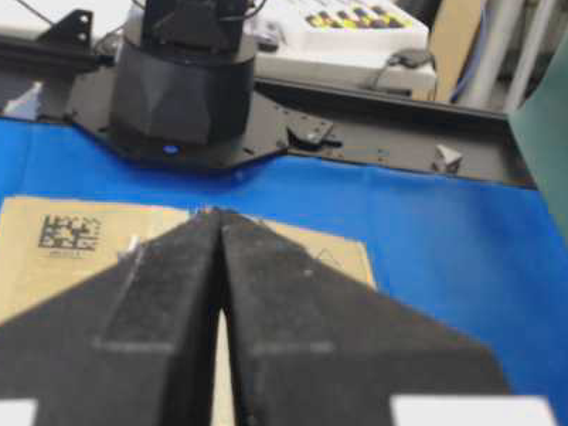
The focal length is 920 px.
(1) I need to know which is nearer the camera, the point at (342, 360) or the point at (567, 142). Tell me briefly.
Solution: The point at (342, 360) is nearer the lens.
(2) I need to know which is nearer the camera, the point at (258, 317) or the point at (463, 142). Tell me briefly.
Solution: The point at (258, 317) is nearer the lens.
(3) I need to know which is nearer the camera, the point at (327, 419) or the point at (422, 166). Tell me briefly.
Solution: The point at (327, 419) is nearer the lens.
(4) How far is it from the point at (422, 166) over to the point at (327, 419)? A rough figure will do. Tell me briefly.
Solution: Roughly 835mm.
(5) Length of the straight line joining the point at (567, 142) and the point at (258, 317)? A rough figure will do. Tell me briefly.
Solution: My estimate is 800mm.
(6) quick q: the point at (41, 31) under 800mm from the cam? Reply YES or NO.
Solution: NO
